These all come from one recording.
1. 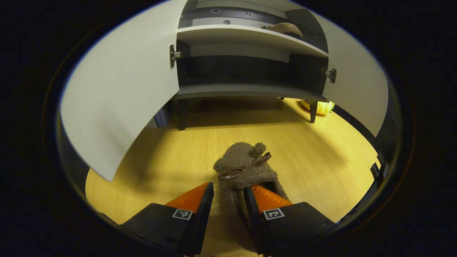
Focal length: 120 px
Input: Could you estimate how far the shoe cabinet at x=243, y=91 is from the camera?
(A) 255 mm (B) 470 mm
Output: (A)
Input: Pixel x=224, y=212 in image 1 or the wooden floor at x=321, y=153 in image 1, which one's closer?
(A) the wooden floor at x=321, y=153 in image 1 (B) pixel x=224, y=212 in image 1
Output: (B)
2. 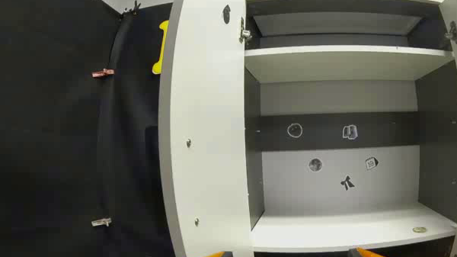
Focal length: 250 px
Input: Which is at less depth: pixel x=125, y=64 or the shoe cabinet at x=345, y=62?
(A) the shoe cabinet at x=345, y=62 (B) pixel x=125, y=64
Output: (A)
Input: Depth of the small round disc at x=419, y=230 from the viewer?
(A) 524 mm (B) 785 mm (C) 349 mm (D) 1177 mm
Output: (C)
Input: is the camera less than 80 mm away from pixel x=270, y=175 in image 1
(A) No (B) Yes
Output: (A)
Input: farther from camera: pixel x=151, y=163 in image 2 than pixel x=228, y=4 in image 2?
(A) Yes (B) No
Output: (A)
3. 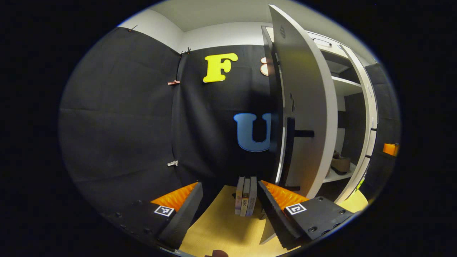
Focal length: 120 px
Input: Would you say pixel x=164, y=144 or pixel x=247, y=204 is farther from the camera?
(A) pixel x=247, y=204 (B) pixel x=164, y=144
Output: (B)
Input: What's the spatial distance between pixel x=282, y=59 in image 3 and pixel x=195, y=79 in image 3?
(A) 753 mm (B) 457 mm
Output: (A)
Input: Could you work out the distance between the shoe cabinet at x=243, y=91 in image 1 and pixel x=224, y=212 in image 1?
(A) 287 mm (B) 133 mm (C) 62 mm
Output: (A)
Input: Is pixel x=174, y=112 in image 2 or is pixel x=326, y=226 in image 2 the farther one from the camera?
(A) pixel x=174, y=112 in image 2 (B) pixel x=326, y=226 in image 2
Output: (B)
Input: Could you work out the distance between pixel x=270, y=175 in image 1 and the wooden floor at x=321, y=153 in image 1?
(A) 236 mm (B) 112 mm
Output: (A)
